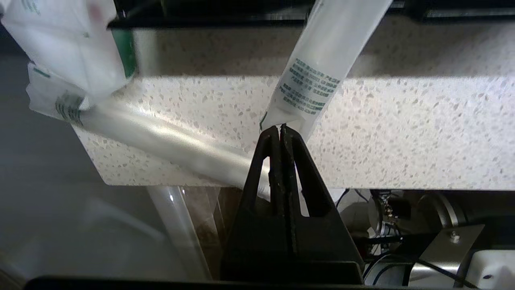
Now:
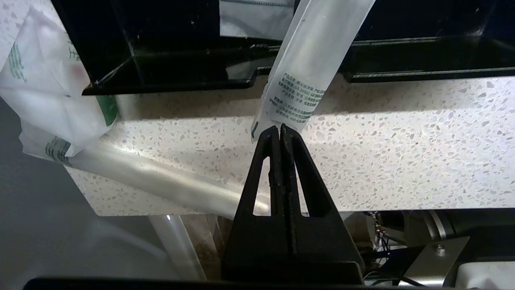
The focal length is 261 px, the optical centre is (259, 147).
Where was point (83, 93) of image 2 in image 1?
[109, 26]
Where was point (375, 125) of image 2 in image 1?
[418, 92]
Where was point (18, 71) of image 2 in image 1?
[30, 2]
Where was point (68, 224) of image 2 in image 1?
[66, 201]
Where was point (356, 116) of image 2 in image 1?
[398, 81]
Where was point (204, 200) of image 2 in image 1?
[223, 170]
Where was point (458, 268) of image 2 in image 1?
[472, 255]
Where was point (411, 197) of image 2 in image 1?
[442, 176]
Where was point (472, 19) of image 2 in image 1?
out of view
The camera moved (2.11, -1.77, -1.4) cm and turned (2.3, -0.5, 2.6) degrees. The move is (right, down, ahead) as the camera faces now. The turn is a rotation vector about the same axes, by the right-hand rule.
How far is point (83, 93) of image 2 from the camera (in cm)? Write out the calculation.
Same point in image 1: (109, 26)
Lens distortion: small
With the camera's turn undone = (109, 26) rotated by (-2.3, 0.5, -2.6) degrees = (110, 46)
Shift in y = 46 - 93 = -47 px
Pixels from centre = 46 - 147 = -101 px
Depth = (focal length * move down - pixels from centre * move ahead) / shift = (261 * (-1.77) - (-101) * (-1.4)) / (-47) = (-461.97 - 141.4) / (-47) = -603.37 / (-47) = 12.8 cm
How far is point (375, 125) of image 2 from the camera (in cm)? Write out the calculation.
Same point in image 1: (418, 92)
Lens distortion: small
With the camera's turn undone = (418, 92) rotated by (-2.3, 0.5, -2.6) degrees = (417, 95)
Shift in x = 417 - 375 = 42 px
Pixels from centre = 417 - 259 = 158 px
Depth = (focal length * move right - pixels from centre * move ahead) / shift = (261 * 2.11 - 158 * (-1.4)) / 42 = (550.71 - (-221.2)) / 42 = 771.91 / 42 = 18.4 cm
